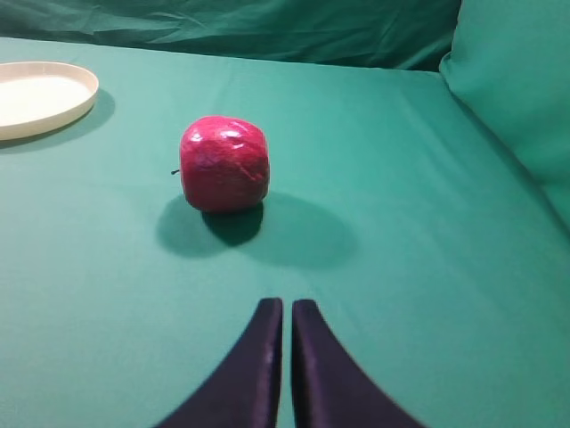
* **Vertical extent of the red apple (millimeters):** 76
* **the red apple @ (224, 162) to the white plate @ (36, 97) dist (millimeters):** 335
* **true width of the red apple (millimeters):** 67
